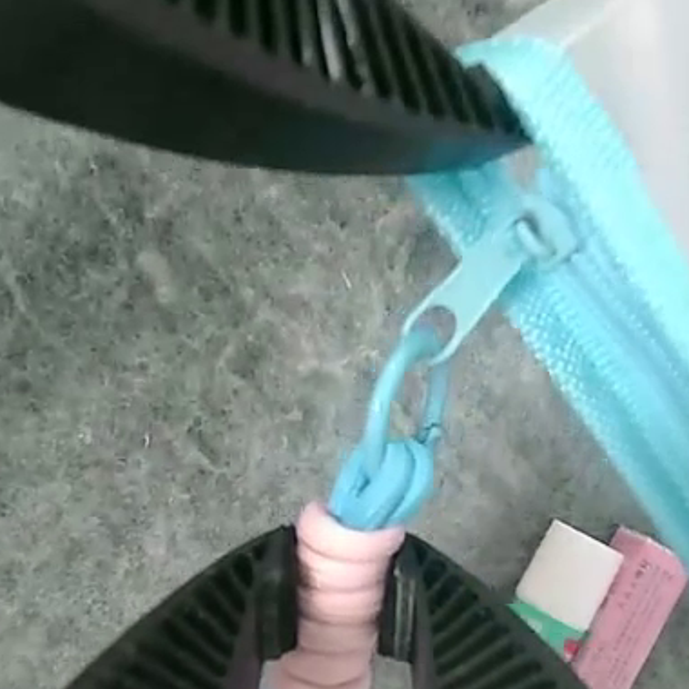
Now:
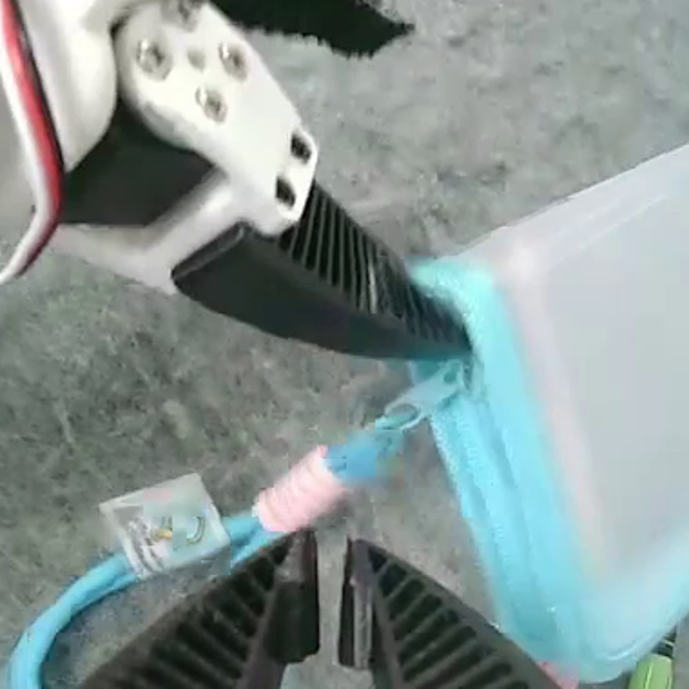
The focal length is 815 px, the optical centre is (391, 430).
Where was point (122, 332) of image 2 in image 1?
[75, 155]
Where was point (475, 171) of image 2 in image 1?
out of view
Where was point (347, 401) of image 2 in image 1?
[385, 238]
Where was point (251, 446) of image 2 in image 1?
[259, 307]
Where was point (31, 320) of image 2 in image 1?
out of view
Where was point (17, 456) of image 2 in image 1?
out of view
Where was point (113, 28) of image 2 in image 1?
out of view
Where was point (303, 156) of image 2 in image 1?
out of view
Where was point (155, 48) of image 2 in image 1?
out of view
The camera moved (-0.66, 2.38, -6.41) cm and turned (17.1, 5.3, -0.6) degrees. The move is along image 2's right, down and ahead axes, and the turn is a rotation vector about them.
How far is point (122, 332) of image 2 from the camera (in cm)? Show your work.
Match in image 1: (75, 155)
Lens distortion: small
Without the rotation = (75, 155) rotated by (-17.1, -5.3, 0.6) degrees = (6, 399)
Parallax in x = 6 - 122 = -116 px
Pixels from centre = 6 - 391 = -385 px
Depth = (focal length × move right - pixels from centre × move ahead) / parallax = (815 × (-0.66) - (-385) × (-6.41)) / (-116) = (-537.9 - 2467.85) / (-116) = -3005.75 / (-116) = 25.9 cm
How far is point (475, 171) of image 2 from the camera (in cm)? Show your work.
Match in image 1: out of view, so can't triangulate
Estimated depth ≈ 30.0 cm
